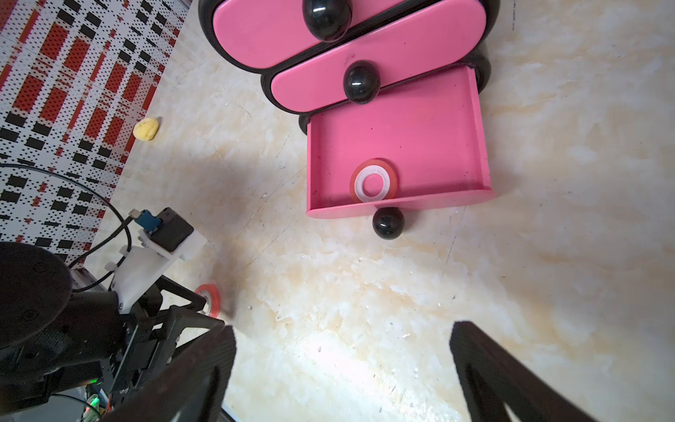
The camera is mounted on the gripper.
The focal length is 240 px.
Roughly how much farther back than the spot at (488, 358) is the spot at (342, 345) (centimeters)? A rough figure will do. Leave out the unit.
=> 17
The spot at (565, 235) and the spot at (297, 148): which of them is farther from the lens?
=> spot at (297, 148)
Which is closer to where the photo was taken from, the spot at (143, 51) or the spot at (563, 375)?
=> spot at (563, 375)
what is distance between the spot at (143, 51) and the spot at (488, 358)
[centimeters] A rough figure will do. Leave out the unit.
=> 88
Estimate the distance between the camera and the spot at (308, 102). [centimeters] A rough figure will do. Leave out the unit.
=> 23
